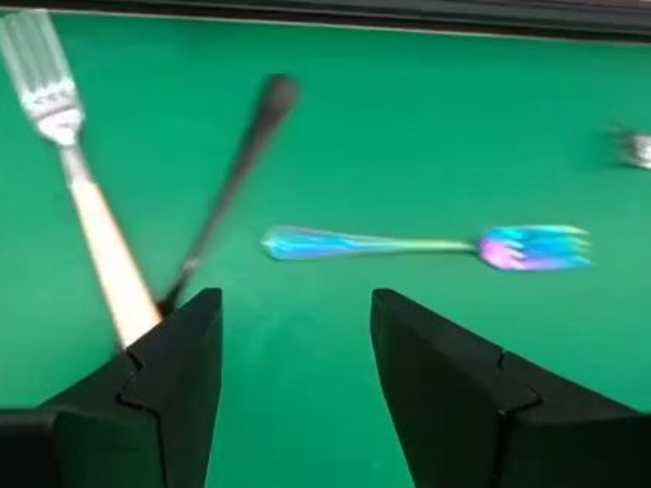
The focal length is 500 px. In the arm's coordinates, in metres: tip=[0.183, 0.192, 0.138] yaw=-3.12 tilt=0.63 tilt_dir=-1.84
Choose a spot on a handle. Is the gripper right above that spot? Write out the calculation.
Handle: at (294, 244)
Where the gripper would land: (213, 333)
Gap right in the picture ≈ 0.042 m
Gap up in the picture ≈ 0.047 m
Picture right, in the arm's axes = (cos(yaw), sin(yaw)) = (cos(-3.12), sin(-3.12)) = (-1.000, -0.022)
Picture up, in the arm's axes = (-sin(yaw), cos(yaw)) = (0.022, -1.000)
Move = gap right × picture right + gap up × picture up = 0.042 × (-1.000, -0.022) + 0.047 × (0.022, -1.000) = (-0.041, -0.048) m
Target = tip + move = (0.183, 0.192) + (-0.041, -0.048) = (0.142, 0.144) m
Length of the move = √((-0.041)² + (-0.048)²) = 0.063 m
Lined up (within 0.02 m)? 0.063 ≥ 0.02, so no
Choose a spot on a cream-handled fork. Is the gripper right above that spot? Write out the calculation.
Cream-handled fork: at (35, 60)
Where the gripper would land: (213, 333)
Gap right in the picture ≈ -0.098 m
Gap up in the picture ≈ 0.140 m
Picture right, in the arm's axes = (cos(yaw), sin(yaw)) = (cos(-3.12), sin(-3.12)) = (-1.000, -0.022)
Picture up, in the arm's axes = (-sin(yaw), cos(yaw)) = (0.022, -1.000)
Move = gap right × picture right + gap up × picture up = -0.098 × (-1.000, -0.022) + 0.140 × (0.022, -1.000) = (0.101, -0.138) m
Target = tip + move = (0.183, 0.192) + (0.101, -0.138) = (0.284, 0.054) m
Length of the move = √(0.101² + (-0.138)²) = 0.171 m
Lined up (within 0.02 m)? 0.171 ≥ 0.02, so no
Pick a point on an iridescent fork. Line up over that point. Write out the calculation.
Iridescent fork: at (517, 248)
Where the gripper would land: (213, 333)
Gap right in the picture ≈ 0.175 m
Gap up in the picture ≈ 0.049 m
Picture right, in the arm's axes = (cos(yaw), sin(yaw)) = (cos(-3.12), sin(-3.12)) = (-1.000, -0.022)
Picture up, in the arm's axes = (-sin(yaw), cos(yaw)) = (0.022, -1.000)
Move = gap right × picture right + gap up × picture up = 0.175 × (-1.000, -0.022) + 0.049 × (0.022, -1.000) = (-0.174, -0.053) m
Target = tip + move = (0.183, 0.192) + (-0.174, -0.053) = (0.009, 0.139) m
Length of the move = √((-0.174)² + (-0.053)²) = 0.182 m
Lined up before the move (within 0.02 m)? 0.182 ≥ 0.02, so no
